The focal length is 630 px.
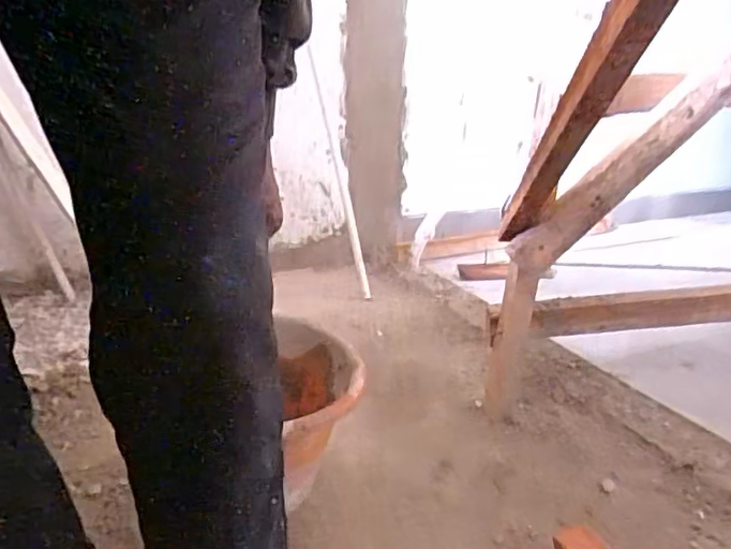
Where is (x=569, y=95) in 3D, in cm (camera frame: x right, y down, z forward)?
(22.3, -18.8, 68.2)

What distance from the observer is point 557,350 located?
122.1 centimetres

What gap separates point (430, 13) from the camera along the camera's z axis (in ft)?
8.320

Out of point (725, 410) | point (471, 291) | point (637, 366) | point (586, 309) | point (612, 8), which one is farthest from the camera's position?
point (471, 291)

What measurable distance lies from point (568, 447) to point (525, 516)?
20.1 centimetres

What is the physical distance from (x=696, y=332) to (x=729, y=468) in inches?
17.12

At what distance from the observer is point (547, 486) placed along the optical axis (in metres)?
0.865

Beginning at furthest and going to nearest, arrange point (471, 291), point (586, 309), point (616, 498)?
1. point (471, 291)
2. point (586, 309)
3. point (616, 498)

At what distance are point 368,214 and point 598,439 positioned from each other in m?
0.879

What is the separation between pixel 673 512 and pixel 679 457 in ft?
0.382

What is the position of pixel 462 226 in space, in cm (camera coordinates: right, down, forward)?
(28.9, -12.8, 180.4)

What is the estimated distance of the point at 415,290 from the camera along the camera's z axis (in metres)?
1.653

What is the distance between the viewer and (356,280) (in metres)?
1.595

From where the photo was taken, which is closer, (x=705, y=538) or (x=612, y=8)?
(x=612, y=8)

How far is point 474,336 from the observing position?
1357 millimetres

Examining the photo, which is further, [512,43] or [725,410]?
[512,43]

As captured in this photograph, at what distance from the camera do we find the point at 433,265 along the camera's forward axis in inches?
67.51

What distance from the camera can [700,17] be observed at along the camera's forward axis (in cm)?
83.6

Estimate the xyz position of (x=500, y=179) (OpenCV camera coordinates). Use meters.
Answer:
(0.530, -0.352, 2.422)

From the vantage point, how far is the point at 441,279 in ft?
5.437

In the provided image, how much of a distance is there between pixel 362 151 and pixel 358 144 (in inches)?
0.84

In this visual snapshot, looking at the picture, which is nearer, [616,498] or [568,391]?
[616,498]

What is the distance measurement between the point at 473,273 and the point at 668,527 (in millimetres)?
937
